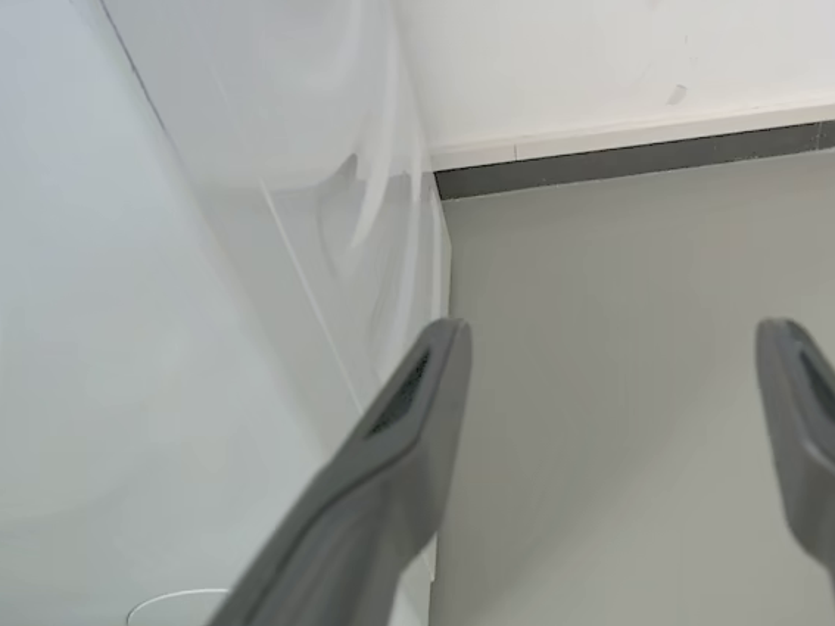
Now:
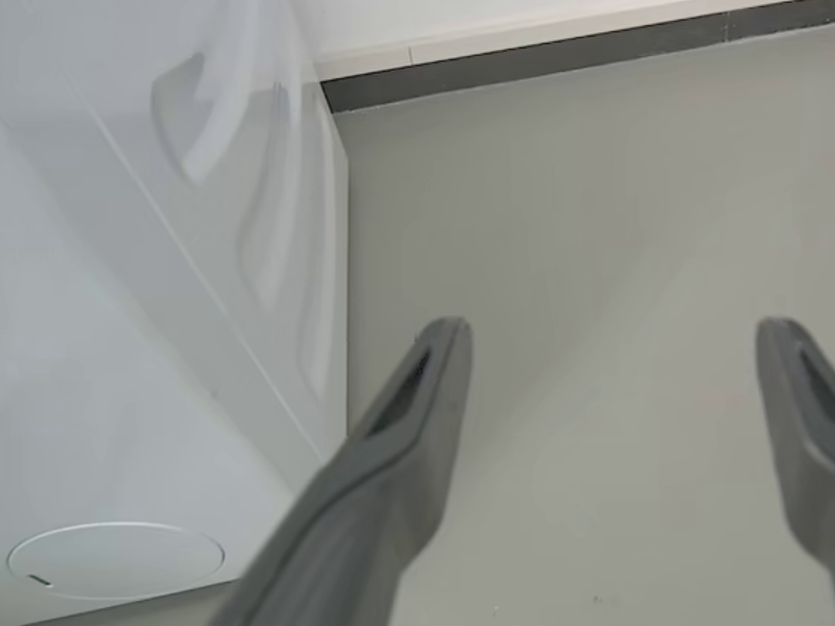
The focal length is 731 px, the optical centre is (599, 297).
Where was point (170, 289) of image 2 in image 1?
[318, 376]
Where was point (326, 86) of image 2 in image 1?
[438, 175]
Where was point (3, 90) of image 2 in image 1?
[218, 204]
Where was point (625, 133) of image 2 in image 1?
[716, 233]
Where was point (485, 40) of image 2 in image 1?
[587, 140]
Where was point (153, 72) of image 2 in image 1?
[319, 178]
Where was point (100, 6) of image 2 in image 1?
[286, 122]
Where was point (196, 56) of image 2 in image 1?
[348, 160]
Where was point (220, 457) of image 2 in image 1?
hidden
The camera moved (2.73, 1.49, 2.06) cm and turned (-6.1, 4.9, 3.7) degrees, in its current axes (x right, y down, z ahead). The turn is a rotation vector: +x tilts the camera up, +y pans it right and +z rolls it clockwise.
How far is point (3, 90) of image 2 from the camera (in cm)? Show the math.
Same point in image 1: (218, 204)
Lens distortion: too large to triangulate
Depth by eye: about 23.8 cm
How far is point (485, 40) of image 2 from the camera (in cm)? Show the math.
Same point in image 1: (587, 140)
Lens distortion: small
With the camera's turn undone = (587, 140) rotated by (6.1, -4.9, -3.7) degrees = (510, 58)
Shift in x = 510 - 485 = 25 px
Pixels from centre = 510 - 599 = -89 px
Depth = (focal length * move right - pixels from centre * move ahead) / shift = (731 * 2.73 - (-89) * 2.06) / 25 = (1995.63 - (-183.34)) / 25 = 2178.97 / 25 = 87.2 cm
